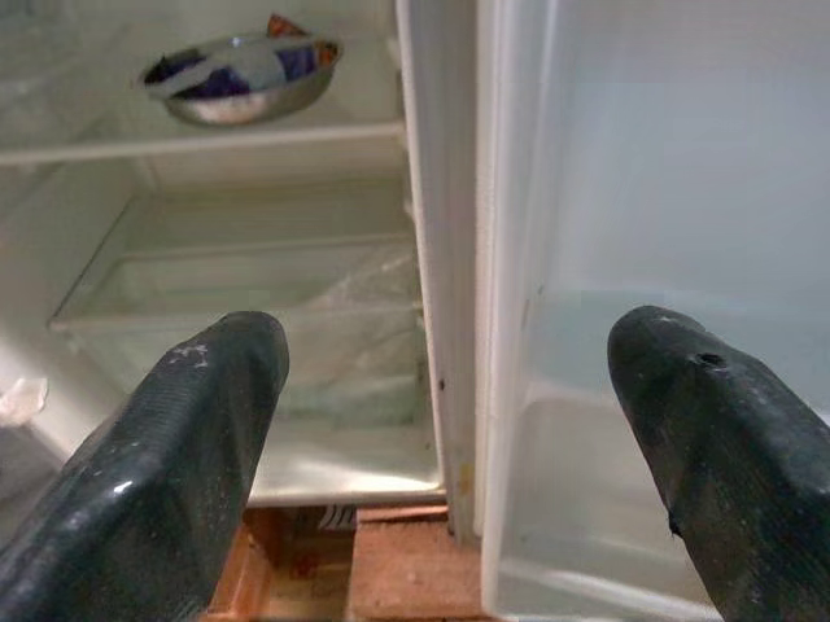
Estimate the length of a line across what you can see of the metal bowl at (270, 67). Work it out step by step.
True span: about 14.5 cm
Endpoints: (166, 108), (338, 42)
Span in pixels = sqrt((338 - 166)^2 + (108 - 42)^2) = 184 px
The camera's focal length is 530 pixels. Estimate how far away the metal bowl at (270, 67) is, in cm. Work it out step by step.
Depth = focal length * true span / span in pixels = 530 * 14.5 / 184 = 41.8 cm
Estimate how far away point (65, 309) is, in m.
0.56
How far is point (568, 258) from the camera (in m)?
0.26
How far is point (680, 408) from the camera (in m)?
0.08
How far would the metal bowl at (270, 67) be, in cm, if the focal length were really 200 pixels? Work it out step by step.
Depth = focal length * true span / span in pixels = 200 * 14.5 / 184 = 15.8 cm
